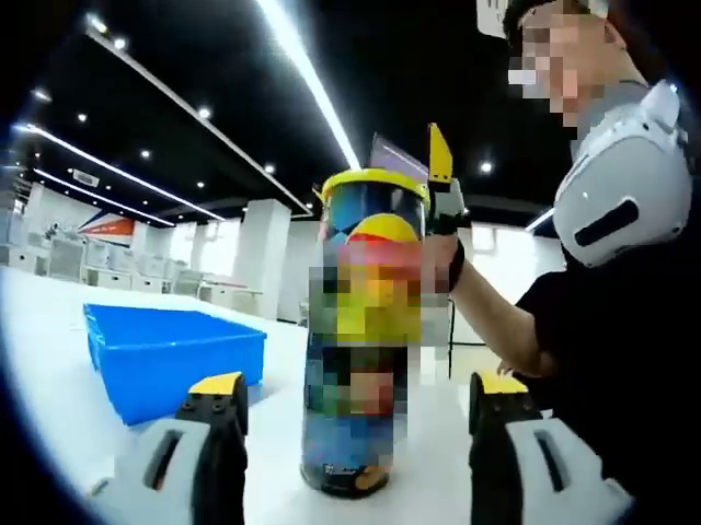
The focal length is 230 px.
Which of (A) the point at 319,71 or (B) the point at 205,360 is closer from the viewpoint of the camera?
(B) the point at 205,360

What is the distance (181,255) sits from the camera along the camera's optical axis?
5211 millimetres

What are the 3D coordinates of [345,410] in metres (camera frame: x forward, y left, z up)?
(0.100, 0.007, -0.072)

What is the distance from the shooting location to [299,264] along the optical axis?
17.335 feet

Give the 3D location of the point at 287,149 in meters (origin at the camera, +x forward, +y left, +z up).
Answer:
(2.982, 1.055, 1.736)

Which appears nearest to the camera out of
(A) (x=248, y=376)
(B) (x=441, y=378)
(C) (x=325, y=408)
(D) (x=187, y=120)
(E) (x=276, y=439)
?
(C) (x=325, y=408)

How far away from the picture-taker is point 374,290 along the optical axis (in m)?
0.109

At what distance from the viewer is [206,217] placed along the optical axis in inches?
206.82

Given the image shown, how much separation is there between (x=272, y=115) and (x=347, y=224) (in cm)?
307.0

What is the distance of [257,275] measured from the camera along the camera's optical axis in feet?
13.739

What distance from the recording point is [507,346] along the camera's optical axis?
0.299 m

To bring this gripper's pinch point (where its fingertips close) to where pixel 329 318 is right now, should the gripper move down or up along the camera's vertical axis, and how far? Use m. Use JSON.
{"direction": "up", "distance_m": 0.025}

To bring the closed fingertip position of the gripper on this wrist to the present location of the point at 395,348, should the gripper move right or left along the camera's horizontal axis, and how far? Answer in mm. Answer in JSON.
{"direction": "right", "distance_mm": 21}

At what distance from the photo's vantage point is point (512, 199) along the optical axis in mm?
3432

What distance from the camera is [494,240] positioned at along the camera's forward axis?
446.3cm

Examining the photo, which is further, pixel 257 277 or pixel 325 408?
pixel 257 277

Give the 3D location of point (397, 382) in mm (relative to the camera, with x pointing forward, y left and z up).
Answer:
(107, -20, -59)

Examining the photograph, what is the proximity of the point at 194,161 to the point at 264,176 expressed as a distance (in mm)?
1431

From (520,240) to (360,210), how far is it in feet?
18.483

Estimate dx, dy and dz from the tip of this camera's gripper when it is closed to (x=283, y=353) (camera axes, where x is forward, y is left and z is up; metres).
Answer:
(0.318, 0.157, -0.133)

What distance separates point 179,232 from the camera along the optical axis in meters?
5.394

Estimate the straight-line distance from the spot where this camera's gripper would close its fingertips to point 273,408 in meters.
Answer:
0.172

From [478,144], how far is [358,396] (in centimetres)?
326.1

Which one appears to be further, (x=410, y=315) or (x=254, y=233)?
(x=254, y=233)

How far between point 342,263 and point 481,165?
3551 millimetres

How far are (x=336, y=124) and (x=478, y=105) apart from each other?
158.4cm

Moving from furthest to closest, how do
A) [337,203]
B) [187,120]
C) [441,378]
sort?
1. [187,120]
2. [441,378]
3. [337,203]
